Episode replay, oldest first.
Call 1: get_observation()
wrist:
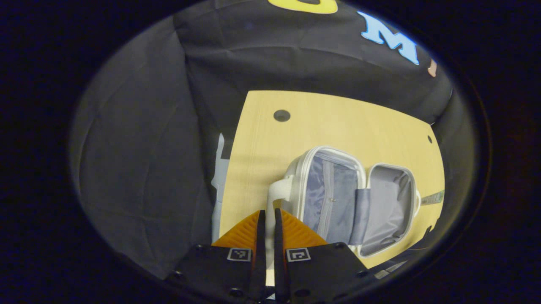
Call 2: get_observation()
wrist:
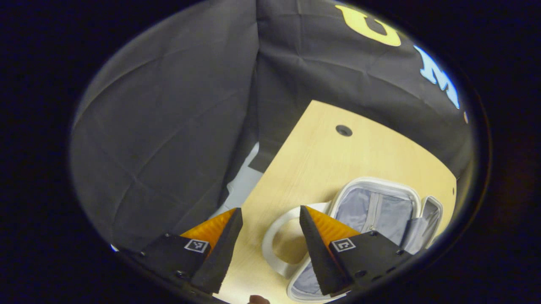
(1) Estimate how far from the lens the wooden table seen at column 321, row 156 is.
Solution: Approx. 330 mm
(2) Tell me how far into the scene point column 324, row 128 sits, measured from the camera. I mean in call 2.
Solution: Approx. 402 mm
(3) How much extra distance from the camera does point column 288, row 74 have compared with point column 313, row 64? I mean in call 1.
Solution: Approx. 92 mm
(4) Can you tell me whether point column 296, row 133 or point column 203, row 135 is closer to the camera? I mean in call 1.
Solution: Point column 296, row 133
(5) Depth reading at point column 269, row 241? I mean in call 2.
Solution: Approx. 189 mm
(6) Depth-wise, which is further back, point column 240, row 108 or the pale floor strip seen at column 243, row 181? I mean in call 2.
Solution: The pale floor strip seen at column 243, row 181
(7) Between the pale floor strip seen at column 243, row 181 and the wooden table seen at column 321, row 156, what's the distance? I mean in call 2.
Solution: Approx. 877 mm
